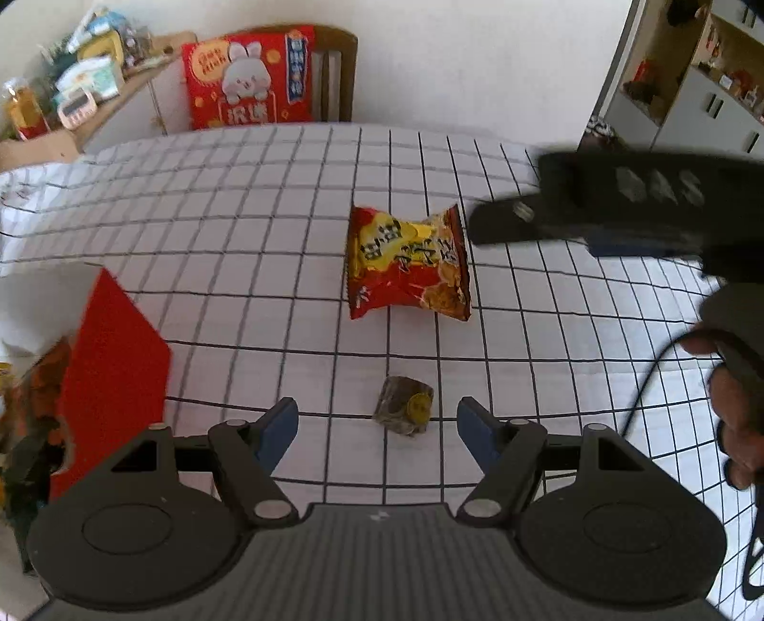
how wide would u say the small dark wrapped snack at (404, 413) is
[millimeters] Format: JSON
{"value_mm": 35}
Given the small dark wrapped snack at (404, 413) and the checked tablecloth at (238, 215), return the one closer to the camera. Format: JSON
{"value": "small dark wrapped snack"}
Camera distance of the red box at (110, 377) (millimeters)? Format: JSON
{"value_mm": 158}
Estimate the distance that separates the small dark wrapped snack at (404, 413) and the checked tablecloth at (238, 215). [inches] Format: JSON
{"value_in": 10.0}
